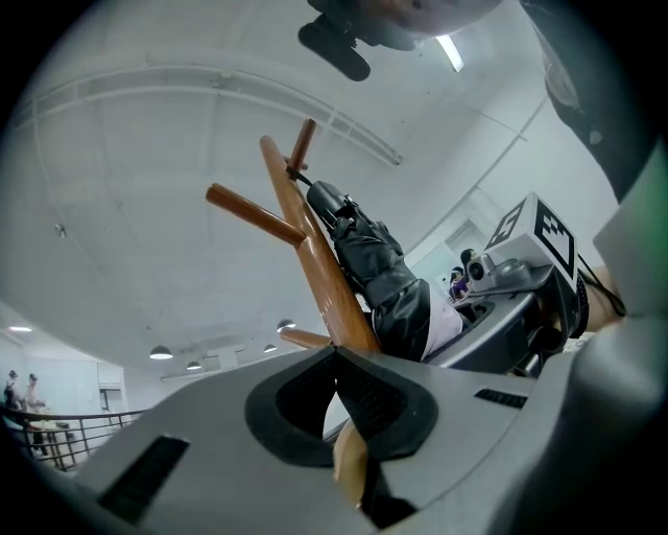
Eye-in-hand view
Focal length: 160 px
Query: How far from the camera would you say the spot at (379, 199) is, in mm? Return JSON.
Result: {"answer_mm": 2905}
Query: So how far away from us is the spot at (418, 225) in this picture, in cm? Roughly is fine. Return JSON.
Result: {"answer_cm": 243}
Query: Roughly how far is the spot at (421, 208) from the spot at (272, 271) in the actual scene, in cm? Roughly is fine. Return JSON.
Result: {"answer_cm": 343}
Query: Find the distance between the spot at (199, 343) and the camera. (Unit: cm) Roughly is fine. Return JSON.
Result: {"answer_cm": 437}
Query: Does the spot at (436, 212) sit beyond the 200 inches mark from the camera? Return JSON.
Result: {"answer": false}
